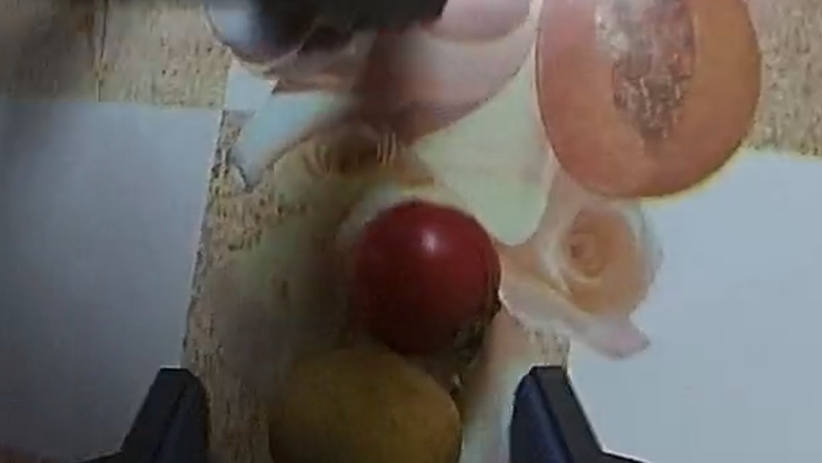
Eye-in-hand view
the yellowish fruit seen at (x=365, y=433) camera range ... 10.9 cm
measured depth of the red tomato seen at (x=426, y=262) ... 11.5 cm
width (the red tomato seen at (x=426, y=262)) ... 2.1 cm
